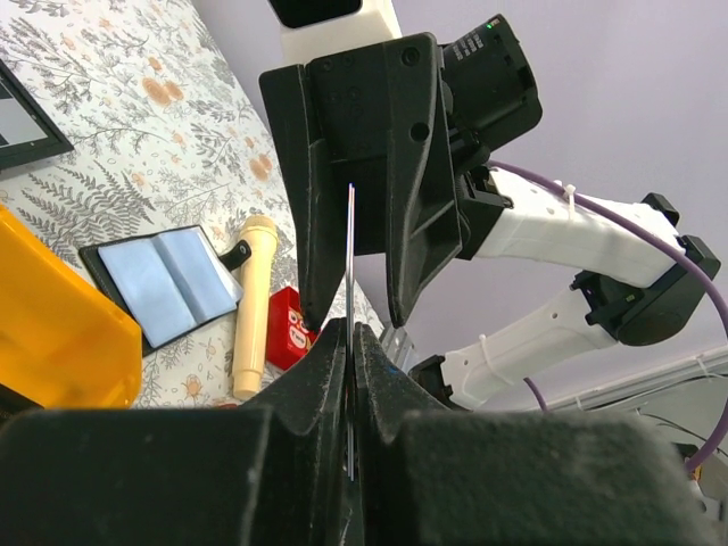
- How far into the scene is the spot at pixel (82, 112), counting from the camera? I need it in cm. Round it.
- Approx. 44 cm.
- Identify whichever of the spot at pixel (160, 96) and the spot at pixel (280, 157) lies farther from the camera.
- The spot at pixel (160, 96).
- How far is the spot at pixel (160, 96) located from the spot at pixel (304, 419)? I need it in cm. Round it.
- Approx. 60 cm.
- camera to the spot at pixel (636, 288) distance pls
I need it in cm. Round it.
- Approx. 41 cm.
- please estimate depth for the spot at pixel (211, 287)
I need it in cm. Round it.
- Approx. 46 cm.
- what is distance of the spot at pixel (242, 77) to the camera
I need it in cm. Round it.
- Approx. 82 cm.
- Can you measure the spot at pixel (211, 287) to the spot at pixel (242, 77)? I need it in cm. Round it.
- Approx. 52 cm.
- depth of the spot at pixel (304, 419)
I need it in cm. Round it.
- Approx. 7 cm.
